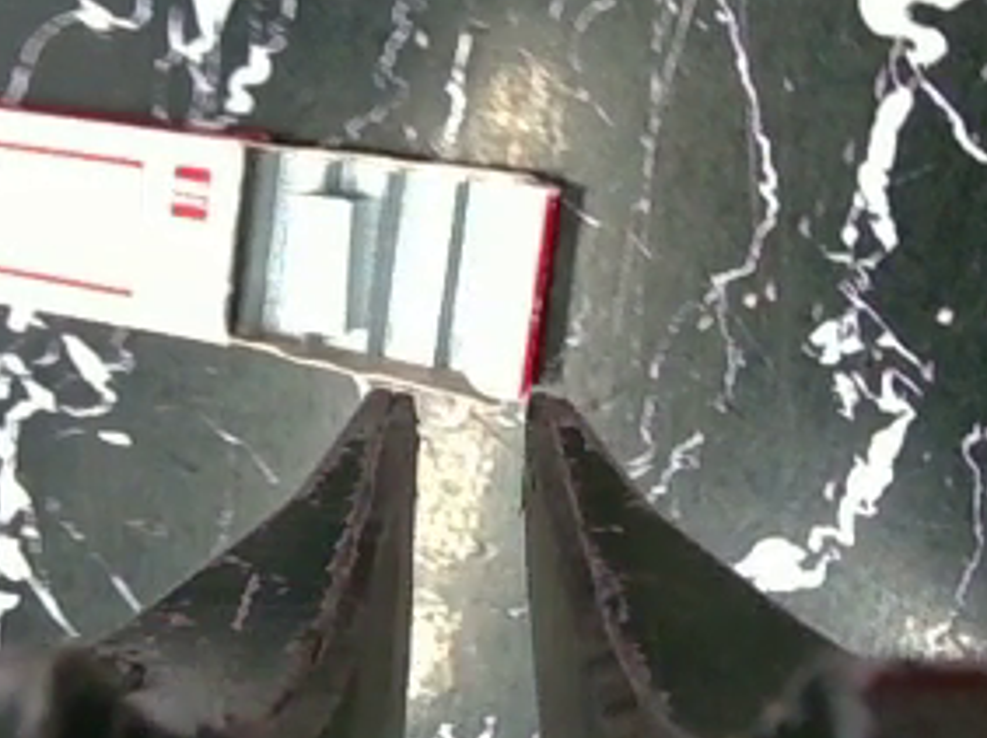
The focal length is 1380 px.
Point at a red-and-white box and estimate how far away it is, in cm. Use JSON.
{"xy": [260, 257], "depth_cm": 25.9}
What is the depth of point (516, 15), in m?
0.246
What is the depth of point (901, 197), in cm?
22.5
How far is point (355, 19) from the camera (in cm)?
25.7
